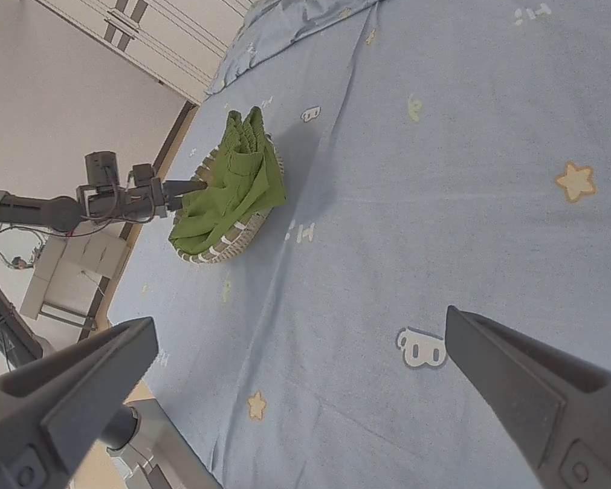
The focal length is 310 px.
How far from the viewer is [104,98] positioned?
273.9 cm

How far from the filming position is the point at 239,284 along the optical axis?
52.1cm

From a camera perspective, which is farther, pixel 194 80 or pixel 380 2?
pixel 194 80

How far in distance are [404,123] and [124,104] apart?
353.4 cm

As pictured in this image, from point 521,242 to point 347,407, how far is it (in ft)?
0.743

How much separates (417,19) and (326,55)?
23.3 cm

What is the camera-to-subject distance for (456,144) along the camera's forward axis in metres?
0.318

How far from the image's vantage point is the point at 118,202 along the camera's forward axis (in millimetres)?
469

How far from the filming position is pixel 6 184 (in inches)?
90.23

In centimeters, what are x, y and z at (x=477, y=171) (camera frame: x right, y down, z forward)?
(17.7, -6.8, 29.2)

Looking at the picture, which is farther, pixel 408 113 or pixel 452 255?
pixel 408 113

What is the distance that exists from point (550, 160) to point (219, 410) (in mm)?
512

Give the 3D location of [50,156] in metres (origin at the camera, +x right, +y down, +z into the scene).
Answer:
(-2.588, -0.751, 2.516)

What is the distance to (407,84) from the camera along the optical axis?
0.400m

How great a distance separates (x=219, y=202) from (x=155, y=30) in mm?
1786

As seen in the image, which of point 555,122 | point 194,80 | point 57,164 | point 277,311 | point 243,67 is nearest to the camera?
point 555,122

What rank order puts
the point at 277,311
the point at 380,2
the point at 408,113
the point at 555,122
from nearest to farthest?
the point at 555,122 → the point at 408,113 → the point at 277,311 → the point at 380,2

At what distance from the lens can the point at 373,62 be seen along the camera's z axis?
0.471 meters

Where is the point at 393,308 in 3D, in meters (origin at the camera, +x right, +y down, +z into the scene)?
(0.088, 0.066, 0.317)

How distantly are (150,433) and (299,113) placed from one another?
0.656m

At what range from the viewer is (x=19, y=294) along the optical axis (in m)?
2.483

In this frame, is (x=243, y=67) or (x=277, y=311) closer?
(x=277, y=311)

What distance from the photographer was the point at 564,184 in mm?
226
